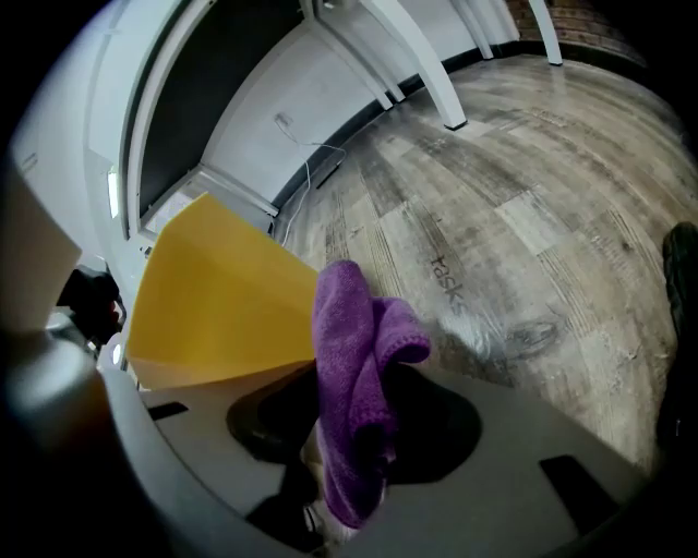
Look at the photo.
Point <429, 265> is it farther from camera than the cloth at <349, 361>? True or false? True
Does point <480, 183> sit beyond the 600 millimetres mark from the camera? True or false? False
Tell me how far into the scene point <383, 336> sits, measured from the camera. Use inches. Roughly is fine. ~4 inches
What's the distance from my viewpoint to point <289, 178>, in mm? ~1029 millimetres
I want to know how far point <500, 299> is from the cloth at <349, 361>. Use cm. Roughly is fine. ~21 centimetres
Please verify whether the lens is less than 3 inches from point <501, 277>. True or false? False
